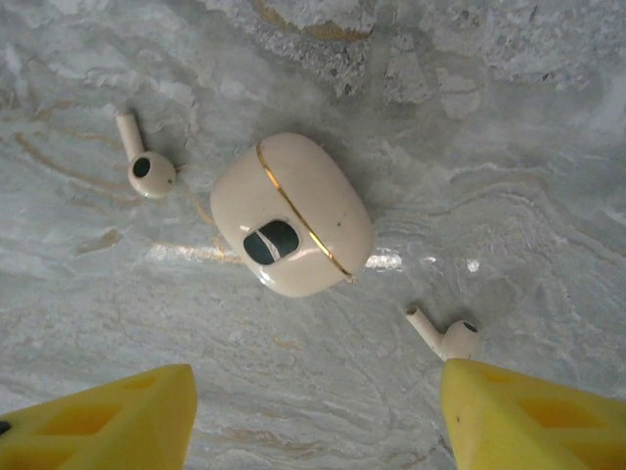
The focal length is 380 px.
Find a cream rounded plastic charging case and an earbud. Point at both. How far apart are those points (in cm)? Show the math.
Cream rounded plastic charging case: at (288, 211), depth ~ 11.6 cm
Earbud: at (460, 342), depth ~ 14.5 cm
Offset across the image ~ 8.0 cm
Depth offset = 14.5 - 11.6 = 2.9 cm
Total distance = sqrt(offset across the image**2 + depth offset**2) = sqrt(8.0**2 + 2.9**2) = 8.5 cm
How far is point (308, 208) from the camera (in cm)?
11.5
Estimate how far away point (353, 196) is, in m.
0.123
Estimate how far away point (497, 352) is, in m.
0.156
